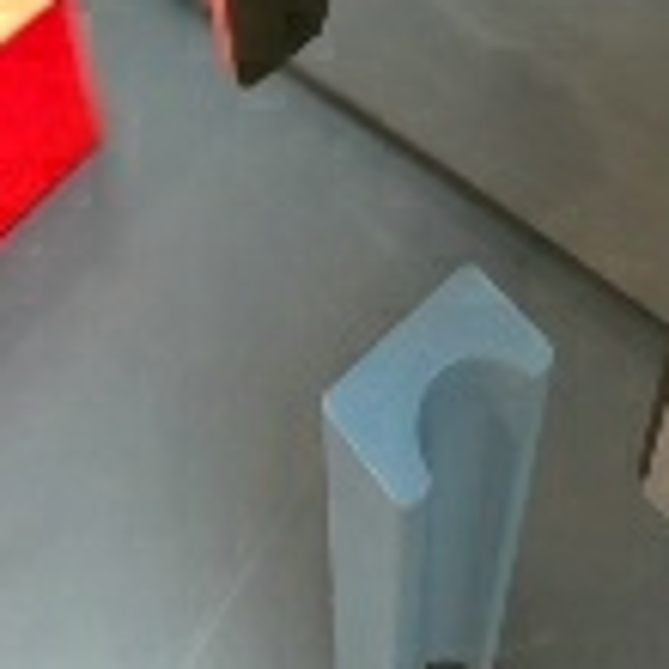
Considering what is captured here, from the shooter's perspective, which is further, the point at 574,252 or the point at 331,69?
the point at 331,69

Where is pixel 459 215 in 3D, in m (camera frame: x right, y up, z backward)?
(0.043, 0.030, -0.325)

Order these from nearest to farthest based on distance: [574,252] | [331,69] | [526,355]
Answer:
[526,355] → [574,252] → [331,69]

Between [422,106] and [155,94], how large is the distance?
0.328 feet

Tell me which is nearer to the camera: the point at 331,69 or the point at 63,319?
the point at 63,319

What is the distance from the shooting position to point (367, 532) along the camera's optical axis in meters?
0.174

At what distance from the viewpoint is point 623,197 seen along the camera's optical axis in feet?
0.967

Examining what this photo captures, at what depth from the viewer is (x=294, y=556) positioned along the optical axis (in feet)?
0.872

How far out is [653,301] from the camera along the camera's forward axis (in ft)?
0.957

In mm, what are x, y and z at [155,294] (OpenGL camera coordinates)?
(-57, 9, -312)

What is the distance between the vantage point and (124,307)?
1.017 ft

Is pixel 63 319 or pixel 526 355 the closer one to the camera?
pixel 526 355

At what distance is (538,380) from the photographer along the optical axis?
171mm

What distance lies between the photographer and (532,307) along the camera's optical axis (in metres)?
0.305

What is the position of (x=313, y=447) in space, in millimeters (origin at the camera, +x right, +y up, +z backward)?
(-6, -25, -283)

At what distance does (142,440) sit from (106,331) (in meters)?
0.035

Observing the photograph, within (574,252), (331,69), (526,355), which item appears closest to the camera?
(526,355)

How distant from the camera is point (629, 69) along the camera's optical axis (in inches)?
11.49

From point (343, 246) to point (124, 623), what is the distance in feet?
0.385

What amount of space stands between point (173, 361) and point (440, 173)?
0.347 ft

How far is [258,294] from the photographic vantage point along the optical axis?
0.311m

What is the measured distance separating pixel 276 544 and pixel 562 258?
0.398ft

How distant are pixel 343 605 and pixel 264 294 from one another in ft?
0.394
